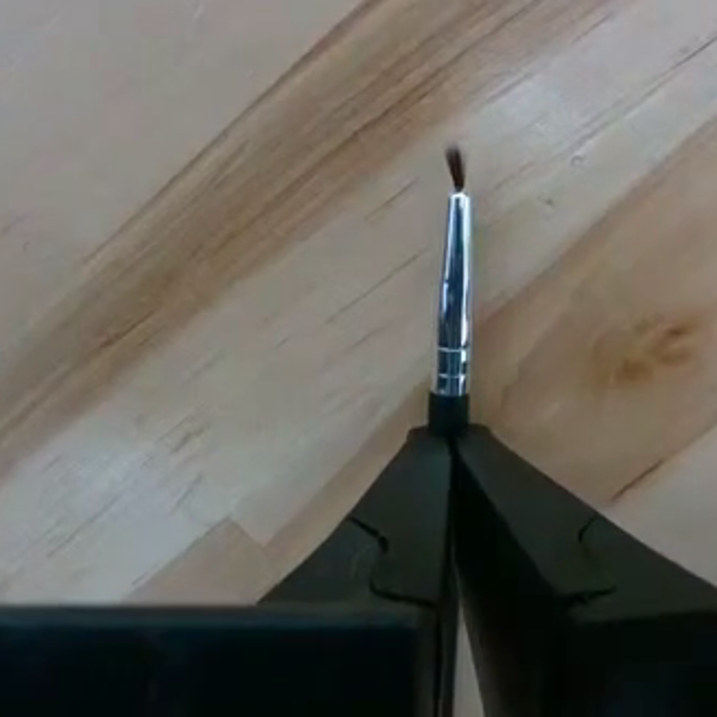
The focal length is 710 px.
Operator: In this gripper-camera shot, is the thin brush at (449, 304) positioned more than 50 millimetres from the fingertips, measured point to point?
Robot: no
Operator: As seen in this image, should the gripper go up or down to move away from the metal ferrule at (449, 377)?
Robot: down
